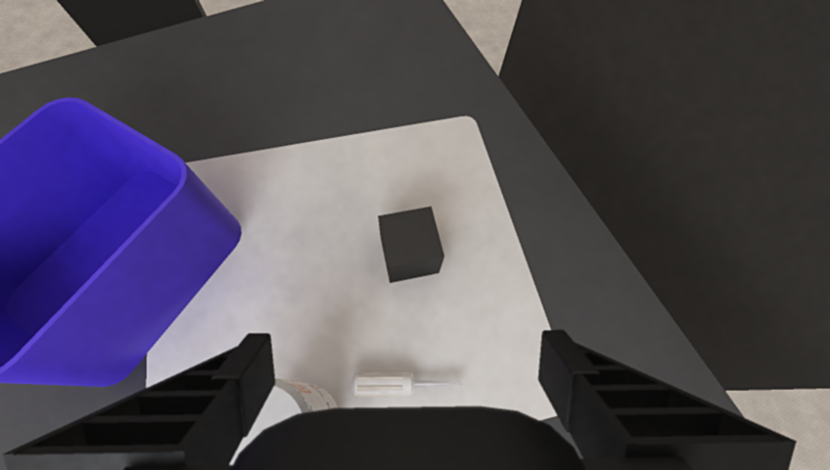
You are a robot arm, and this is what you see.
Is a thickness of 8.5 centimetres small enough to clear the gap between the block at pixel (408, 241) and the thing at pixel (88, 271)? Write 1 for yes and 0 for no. 1
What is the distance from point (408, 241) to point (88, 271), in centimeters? 31.1
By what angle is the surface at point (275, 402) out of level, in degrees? 0
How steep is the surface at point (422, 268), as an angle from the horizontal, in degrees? 90
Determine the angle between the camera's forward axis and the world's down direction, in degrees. 23
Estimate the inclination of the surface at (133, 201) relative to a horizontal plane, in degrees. 0
